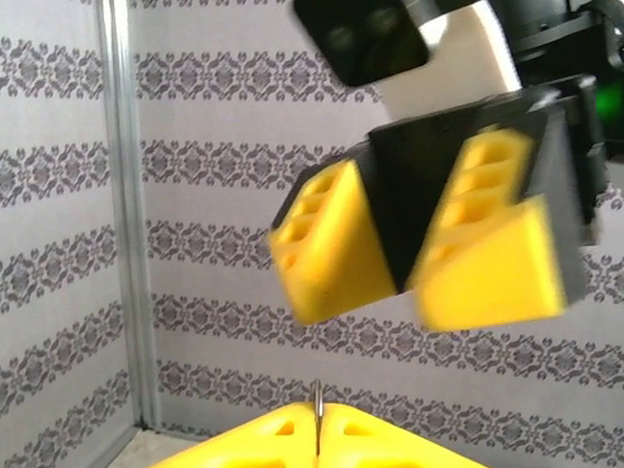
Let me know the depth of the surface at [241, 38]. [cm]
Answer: approximately 75.0 cm
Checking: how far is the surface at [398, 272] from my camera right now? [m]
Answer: approximately 0.202 m
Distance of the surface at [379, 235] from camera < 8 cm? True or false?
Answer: false
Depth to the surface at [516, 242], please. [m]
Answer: approximately 0.122 m
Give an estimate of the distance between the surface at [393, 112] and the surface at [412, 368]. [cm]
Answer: approximately 66.9 cm
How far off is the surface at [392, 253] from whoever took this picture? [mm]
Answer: approximately 200 mm
